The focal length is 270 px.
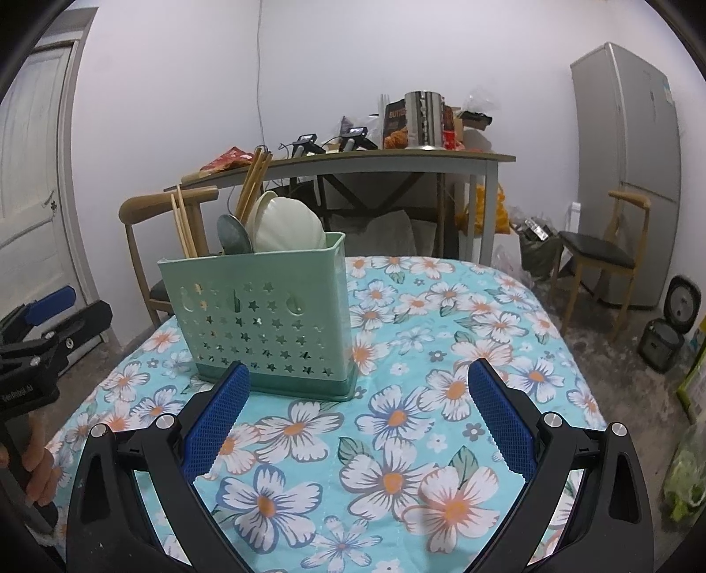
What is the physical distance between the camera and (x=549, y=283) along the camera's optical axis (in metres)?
1.463

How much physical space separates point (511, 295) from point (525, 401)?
0.348 meters

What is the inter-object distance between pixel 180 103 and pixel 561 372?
82.43 inches

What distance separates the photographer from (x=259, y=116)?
6.182 feet

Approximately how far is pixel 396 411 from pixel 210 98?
217.2cm

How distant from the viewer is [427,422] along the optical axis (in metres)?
0.198

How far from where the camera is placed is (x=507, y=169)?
153.3cm

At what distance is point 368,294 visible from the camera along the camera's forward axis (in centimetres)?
40.4

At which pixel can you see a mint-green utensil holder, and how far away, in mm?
(265, 318), 212 mm

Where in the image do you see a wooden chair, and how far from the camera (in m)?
(143, 209), 0.451 m

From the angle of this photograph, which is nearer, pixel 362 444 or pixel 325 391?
pixel 362 444

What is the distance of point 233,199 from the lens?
1.744 metres

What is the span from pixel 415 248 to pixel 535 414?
1.227m

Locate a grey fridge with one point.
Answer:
(631, 176)

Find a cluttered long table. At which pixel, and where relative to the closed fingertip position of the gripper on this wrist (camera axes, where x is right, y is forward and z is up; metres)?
[353,154], offset (-0.018, 0.468, 0.361)

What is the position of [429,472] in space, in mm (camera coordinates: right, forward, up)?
(49, 158, -131)

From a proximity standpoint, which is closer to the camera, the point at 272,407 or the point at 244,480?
the point at 244,480

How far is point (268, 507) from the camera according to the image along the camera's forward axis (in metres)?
0.134

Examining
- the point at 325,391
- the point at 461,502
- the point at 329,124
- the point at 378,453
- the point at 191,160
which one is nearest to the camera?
the point at 461,502

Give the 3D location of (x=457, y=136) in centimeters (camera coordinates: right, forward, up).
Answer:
(57.4, 135.7, 91.3)

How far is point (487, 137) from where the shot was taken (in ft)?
4.878

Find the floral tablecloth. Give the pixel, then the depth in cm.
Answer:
(419,441), 18.3 cm
